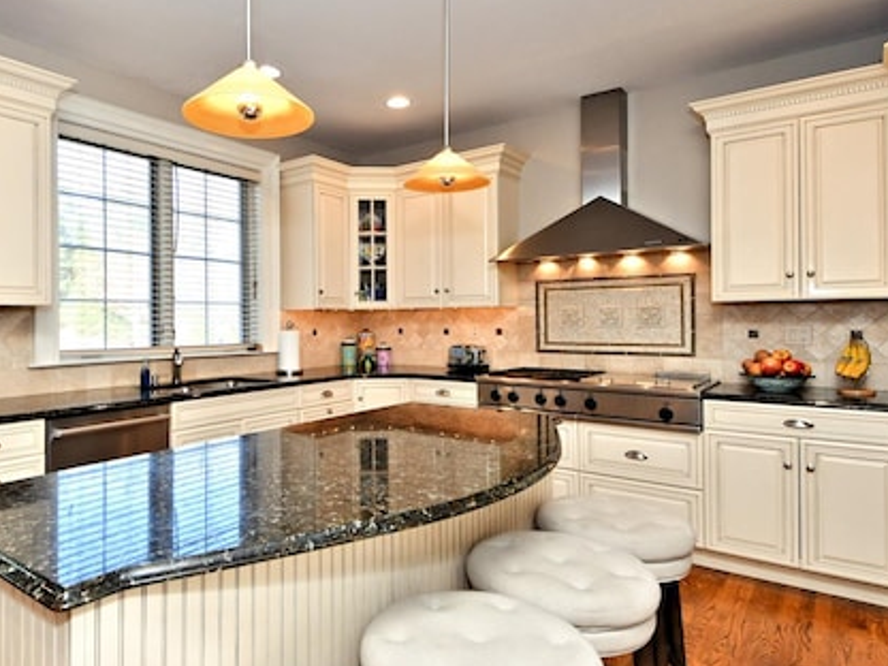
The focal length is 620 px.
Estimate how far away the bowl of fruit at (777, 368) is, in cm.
310.6
